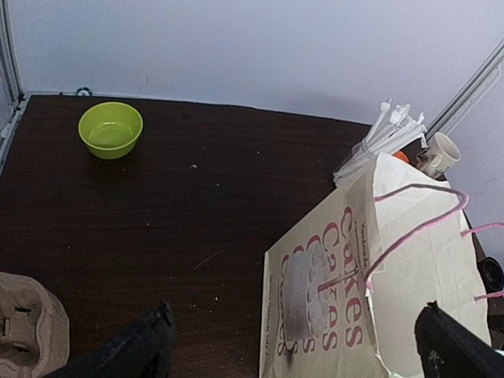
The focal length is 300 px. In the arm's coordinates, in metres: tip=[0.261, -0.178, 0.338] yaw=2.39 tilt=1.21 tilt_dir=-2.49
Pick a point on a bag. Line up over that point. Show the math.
Bag: at (342, 304)
Where the gripper would land: (195, 369)
Error right in the image ≈ 0.093 m
Error up in the image ≈ 0.051 m
Image right, in the arm's axes = (cos(yaw), sin(yaw)) = (cos(2.39), sin(2.39)) = (-0.731, 0.683)
Image up, in the arm's axes = (-sin(yaw), cos(yaw)) = (-0.683, -0.731)
Move = error right × image right + error up × image up = 0.093 × (-0.731, 0.683) + 0.051 × (-0.683, -0.731) = (-0.103, 0.026) m
Goal = tip + move = (0.261, -0.178) + (-0.103, 0.026) = (0.158, -0.152) m
Distance to move = √((-0.103)² + 0.026²) = 0.106 m
Lined up before the move (within 0.02 m)? 0.106 ≥ 0.02, so no
